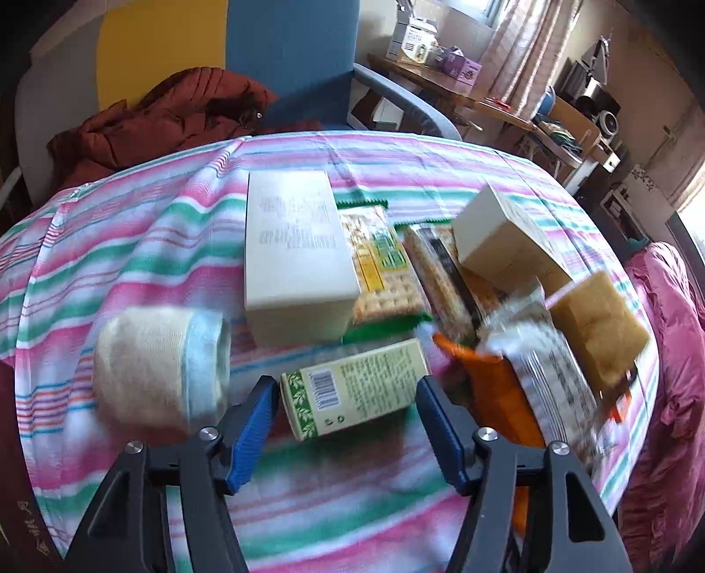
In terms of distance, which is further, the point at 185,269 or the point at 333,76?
the point at 333,76

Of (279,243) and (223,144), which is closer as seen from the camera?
(279,243)

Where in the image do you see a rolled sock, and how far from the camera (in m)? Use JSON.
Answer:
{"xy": [163, 362], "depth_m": 0.087}

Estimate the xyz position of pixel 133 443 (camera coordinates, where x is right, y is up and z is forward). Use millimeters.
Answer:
(-70, -45, 60)

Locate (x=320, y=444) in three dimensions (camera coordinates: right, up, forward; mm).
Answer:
(-13, -69, 124)

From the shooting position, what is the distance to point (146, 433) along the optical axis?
10.2cm

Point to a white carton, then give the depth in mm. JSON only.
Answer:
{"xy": [295, 247], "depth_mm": 120}

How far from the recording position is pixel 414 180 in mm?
251

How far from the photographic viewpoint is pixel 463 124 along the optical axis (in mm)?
750

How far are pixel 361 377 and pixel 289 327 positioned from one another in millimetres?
41

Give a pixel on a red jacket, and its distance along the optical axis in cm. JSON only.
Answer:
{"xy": [168, 119], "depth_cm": 30.1}

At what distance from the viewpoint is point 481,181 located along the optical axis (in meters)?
0.290

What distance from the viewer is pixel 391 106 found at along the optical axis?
0.957 meters

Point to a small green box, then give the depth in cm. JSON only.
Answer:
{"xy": [357, 392], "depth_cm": 11.3}

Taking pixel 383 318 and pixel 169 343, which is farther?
pixel 383 318

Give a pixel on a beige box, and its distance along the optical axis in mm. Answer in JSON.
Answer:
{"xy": [507, 238], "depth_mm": 146}

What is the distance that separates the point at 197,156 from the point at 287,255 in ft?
0.680

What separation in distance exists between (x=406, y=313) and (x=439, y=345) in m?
0.027

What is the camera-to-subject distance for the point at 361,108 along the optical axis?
929 millimetres

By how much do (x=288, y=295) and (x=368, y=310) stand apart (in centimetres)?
5.5

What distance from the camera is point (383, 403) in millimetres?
114

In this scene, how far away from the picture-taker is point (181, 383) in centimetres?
8.8
